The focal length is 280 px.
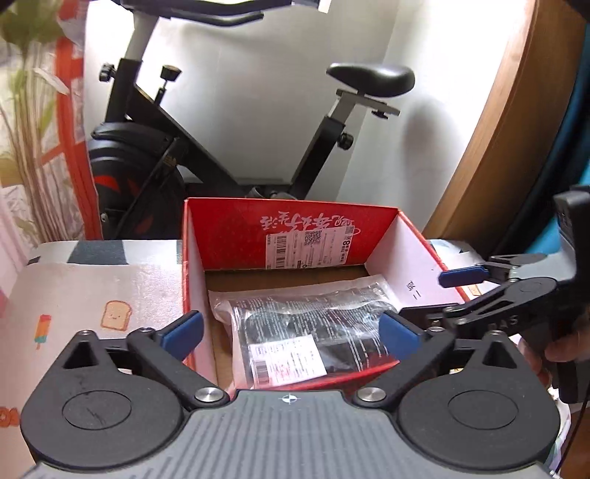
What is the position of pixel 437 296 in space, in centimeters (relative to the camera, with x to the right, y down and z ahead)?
(19.3, 6.2, 32.1)

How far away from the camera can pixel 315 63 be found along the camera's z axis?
82.9cm

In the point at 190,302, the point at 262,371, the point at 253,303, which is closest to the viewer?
the point at 190,302

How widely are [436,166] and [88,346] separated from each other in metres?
0.800

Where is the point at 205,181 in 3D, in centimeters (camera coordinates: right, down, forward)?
(-24.9, -19.8, 76.4)

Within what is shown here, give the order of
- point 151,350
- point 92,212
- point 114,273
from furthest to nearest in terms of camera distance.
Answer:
point 92,212
point 114,273
point 151,350

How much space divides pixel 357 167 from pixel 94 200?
956mm

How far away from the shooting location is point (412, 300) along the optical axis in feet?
1.175

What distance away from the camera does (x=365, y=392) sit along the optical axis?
0.198ft

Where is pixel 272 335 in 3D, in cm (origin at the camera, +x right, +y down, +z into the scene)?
(-2.0, 9.6, 29.4)

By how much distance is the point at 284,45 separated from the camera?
2.512 ft

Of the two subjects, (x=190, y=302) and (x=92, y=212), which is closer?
(x=190, y=302)

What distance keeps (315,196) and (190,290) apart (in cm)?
108.7

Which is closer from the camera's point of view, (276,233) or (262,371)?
(262,371)

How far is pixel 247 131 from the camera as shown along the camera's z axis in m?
0.968

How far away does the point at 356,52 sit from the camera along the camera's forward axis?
81.5cm

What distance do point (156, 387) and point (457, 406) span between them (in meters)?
0.074

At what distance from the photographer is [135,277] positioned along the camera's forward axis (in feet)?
1.156

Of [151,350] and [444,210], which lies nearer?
[151,350]

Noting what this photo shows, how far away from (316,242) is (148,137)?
0.544 metres

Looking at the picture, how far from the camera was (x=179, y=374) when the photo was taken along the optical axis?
0.067 meters

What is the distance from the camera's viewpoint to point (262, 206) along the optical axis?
0.332 m

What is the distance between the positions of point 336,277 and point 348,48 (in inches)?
34.52
